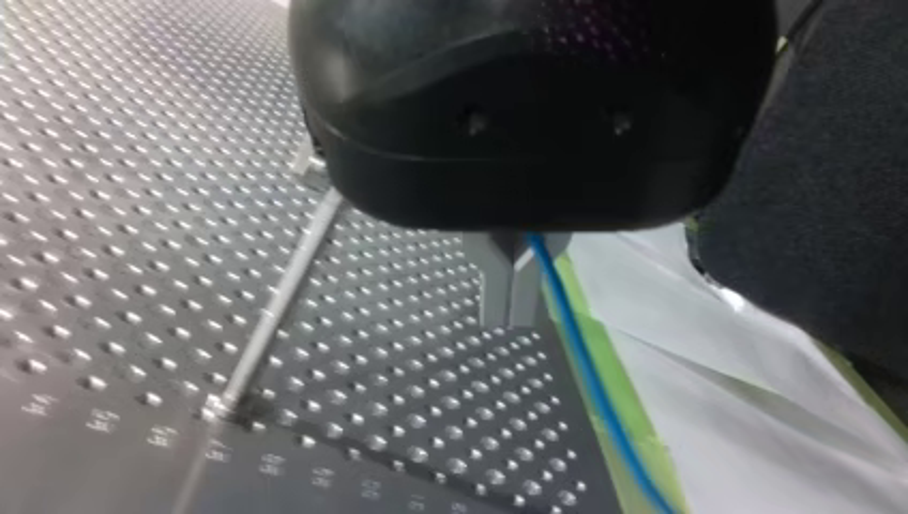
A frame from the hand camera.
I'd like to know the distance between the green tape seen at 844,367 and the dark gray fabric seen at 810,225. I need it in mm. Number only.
165
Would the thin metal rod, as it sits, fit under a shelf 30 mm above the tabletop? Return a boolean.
false
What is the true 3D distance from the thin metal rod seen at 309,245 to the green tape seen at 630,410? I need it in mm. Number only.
260
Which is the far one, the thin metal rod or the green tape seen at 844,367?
green tape
